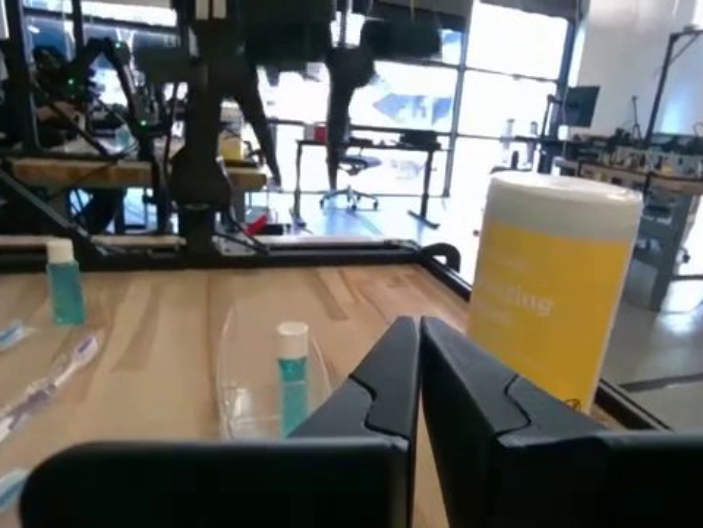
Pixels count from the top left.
the spot at pixel (608,25) or the spot at pixel (292,52) in front: the spot at pixel (292,52)
camera range to the spot at pixel (382,157): 466 centimetres
farther item, the spot at pixel (456,126) vs the spot at pixel (213,324): the spot at pixel (456,126)
distance from the spot at pixel (50,169) to the spot at pixel (382,157): 345 centimetres
closer to viewer the spot at pixel (50,169) vs the spot at pixel (321,398): the spot at pixel (321,398)
straight-line distance the spot at pixel (321,398) to the spot at pixel (213,324): 19 centimetres
